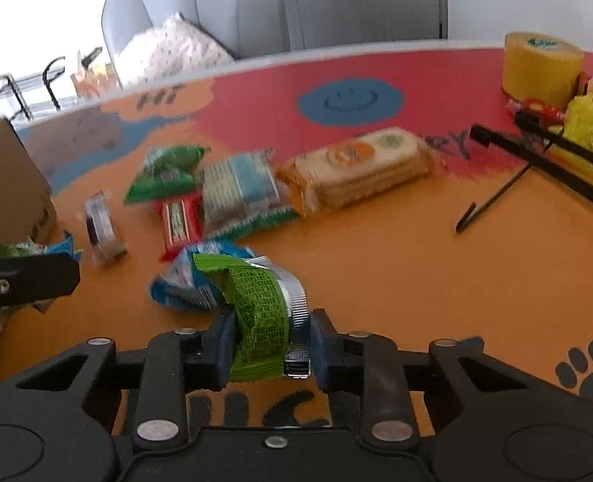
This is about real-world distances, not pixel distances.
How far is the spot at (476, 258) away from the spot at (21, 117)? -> 267.9 cm
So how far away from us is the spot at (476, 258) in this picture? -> 21.0 cm
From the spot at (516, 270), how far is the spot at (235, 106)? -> 29.0 cm
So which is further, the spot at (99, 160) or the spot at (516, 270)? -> the spot at (99, 160)
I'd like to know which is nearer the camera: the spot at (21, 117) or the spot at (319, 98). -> the spot at (319, 98)
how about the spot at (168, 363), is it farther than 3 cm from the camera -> yes
